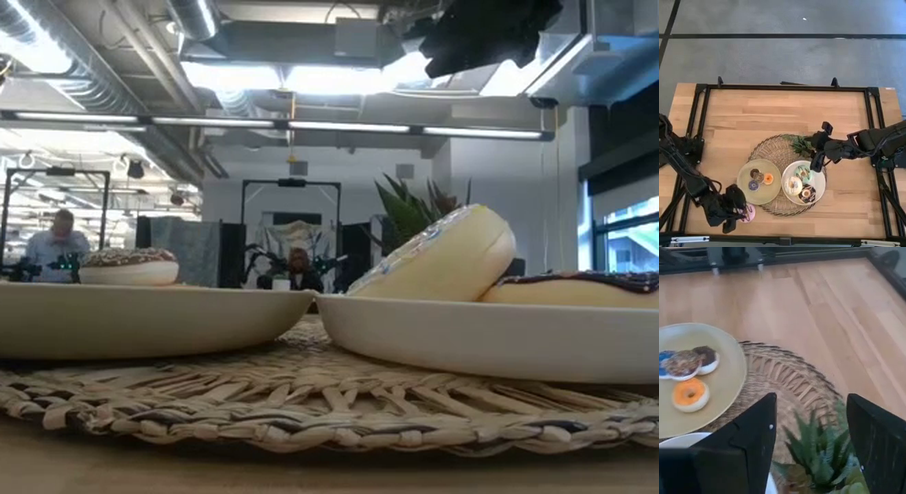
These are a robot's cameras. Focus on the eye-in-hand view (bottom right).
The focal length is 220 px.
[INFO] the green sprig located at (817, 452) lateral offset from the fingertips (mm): 14 right
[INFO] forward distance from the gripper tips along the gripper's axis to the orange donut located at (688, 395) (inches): 7.3
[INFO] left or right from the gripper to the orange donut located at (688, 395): left
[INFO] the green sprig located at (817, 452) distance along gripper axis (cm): 7.5
